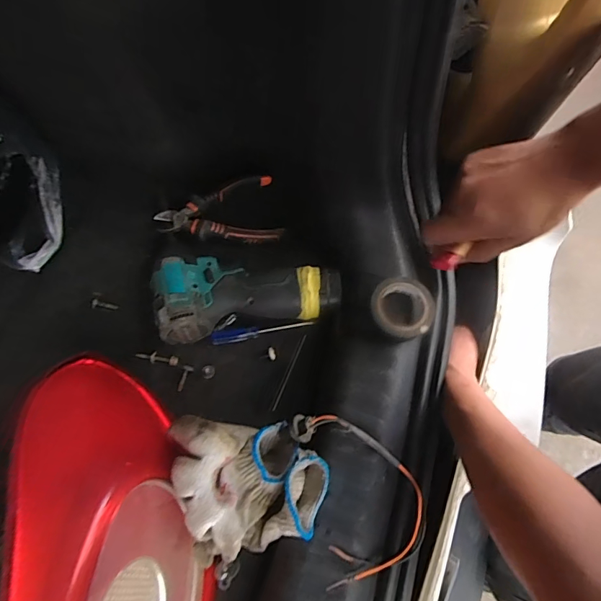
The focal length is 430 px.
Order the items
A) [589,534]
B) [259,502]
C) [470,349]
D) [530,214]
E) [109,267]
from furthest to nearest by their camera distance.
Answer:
[109,267] → [470,349] → [259,502] → [530,214] → [589,534]

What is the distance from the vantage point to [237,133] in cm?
52.8

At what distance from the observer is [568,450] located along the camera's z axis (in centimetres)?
110.8

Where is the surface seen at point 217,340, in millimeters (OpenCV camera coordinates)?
(-93, 45, 485)

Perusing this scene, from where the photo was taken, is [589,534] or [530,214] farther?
[530,214]

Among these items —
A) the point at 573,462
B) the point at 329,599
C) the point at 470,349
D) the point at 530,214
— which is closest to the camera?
the point at 530,214

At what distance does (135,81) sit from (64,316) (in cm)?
27.6

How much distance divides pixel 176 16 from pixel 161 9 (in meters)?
0.015

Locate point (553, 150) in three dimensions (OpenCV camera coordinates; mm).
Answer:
(177, -105, 301)

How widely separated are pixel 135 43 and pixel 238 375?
0.366m

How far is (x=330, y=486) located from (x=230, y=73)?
44.2cm

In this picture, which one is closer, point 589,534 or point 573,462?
point 589,534

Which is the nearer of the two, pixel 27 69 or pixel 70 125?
pixel 27 69

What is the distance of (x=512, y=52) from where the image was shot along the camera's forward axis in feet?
1.258

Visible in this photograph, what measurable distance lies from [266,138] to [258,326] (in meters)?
0.235

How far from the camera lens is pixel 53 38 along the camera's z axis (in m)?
0.419

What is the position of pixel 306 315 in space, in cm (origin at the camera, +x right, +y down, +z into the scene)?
(0.7, 1.6, 47.7)

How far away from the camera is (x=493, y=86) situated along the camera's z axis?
0.410 m

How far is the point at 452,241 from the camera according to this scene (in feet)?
1.114

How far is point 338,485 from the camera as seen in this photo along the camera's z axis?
0.390 metres

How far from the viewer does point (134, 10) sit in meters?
0.417

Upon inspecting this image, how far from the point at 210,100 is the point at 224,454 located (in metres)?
0.389

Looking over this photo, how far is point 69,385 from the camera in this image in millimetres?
377
